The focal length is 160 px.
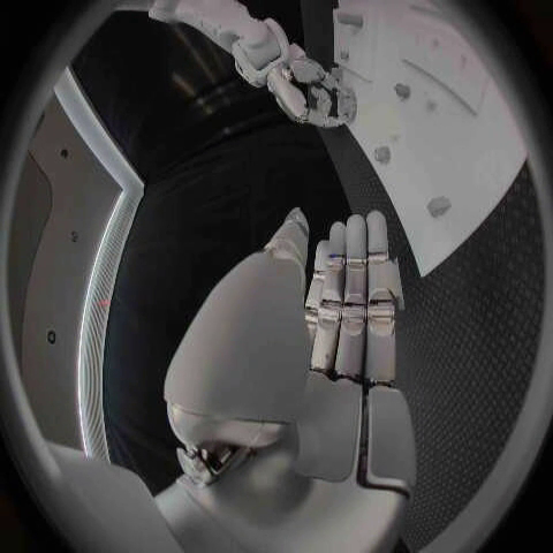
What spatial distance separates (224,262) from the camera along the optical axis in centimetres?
81.5

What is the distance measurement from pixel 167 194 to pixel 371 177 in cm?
153.9

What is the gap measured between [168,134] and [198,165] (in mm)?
409

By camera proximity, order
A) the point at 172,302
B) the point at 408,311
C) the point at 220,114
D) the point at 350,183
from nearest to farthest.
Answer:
the point at 408,311 < the point at 350,183 < the point at 172,302 < the point at 220,114

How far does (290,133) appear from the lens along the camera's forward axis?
45.03 inches

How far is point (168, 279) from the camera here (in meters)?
0.84

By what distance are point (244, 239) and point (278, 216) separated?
0.21 metres

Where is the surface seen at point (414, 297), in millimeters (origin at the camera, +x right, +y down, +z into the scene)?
(217, 27, 201)

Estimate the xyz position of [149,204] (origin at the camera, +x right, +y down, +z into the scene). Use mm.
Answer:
(-1261, -562, 1165)

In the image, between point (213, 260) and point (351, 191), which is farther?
point (213, 260)

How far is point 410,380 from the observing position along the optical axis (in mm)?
211

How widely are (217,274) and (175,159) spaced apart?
124.5 cm

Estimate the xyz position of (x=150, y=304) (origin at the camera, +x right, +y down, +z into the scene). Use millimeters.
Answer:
(-812, 140, 795)

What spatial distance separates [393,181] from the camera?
199 millimetres

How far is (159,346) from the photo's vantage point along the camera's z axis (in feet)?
2.29

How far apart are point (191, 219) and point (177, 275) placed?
33.8 centimetres

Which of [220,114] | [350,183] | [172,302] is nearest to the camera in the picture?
[350,183]

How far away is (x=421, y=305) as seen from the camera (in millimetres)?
184

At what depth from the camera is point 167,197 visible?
3.683 ft

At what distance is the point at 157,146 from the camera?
1.05m

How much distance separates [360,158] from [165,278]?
1.08 meters

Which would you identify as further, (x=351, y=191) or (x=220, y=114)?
(x=220, y=114)
